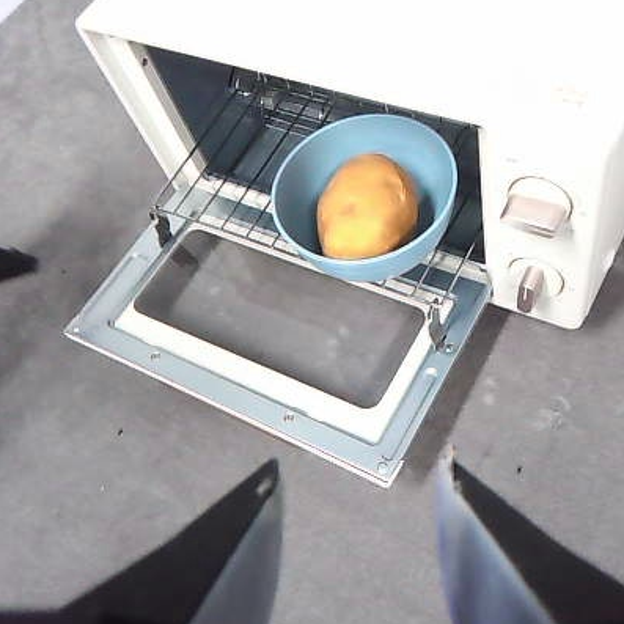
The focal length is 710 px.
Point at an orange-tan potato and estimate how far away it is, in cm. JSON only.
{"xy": [368, 206], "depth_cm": 45.4}
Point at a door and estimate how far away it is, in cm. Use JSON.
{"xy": [269, 335], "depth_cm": 57.3}
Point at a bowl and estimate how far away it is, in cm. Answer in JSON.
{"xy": [422, 156], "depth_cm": 46.5}
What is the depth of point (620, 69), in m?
0.364
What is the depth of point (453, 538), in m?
0.113
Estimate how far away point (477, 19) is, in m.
0.402
